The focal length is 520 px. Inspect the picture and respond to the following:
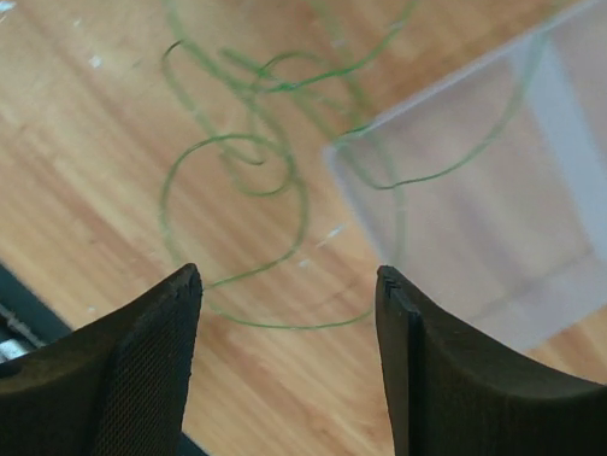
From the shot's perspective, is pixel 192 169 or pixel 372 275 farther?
pixel 372 275

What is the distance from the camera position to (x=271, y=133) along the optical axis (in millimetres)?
345

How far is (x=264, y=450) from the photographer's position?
15.23 inches

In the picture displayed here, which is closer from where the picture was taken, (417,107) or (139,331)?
(139,331)

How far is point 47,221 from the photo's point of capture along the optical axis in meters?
0.345

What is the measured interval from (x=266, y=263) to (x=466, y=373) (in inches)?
11.43

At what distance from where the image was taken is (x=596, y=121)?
36.0 centimetres

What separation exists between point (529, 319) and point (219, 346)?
214mm

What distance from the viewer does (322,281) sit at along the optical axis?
367mm

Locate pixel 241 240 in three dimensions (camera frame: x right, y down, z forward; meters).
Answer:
(-0.042, 0.008, 0.357)

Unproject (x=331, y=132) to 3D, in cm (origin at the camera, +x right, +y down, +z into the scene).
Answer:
(1.9, -6.5, 34.8)

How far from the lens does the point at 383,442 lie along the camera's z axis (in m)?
0.393

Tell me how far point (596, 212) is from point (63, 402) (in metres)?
0.357

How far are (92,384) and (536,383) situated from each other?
0.062 metres

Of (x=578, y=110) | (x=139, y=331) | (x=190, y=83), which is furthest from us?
(x=578, y=110)

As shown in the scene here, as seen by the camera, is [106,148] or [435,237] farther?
[435,237]

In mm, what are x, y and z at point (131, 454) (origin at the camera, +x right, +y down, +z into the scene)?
(-30, 40, 92)

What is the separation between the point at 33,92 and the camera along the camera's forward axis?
0.329 metres

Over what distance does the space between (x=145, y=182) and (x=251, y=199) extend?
7.1 centimetres

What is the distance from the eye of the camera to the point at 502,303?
37.6 centimetres

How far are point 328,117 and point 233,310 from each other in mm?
148

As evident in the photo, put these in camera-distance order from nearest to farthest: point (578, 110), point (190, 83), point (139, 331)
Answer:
1. point (139, 331)
2. point (190, 83)
3. point (578, 110)

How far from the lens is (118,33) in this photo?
0.326 metres
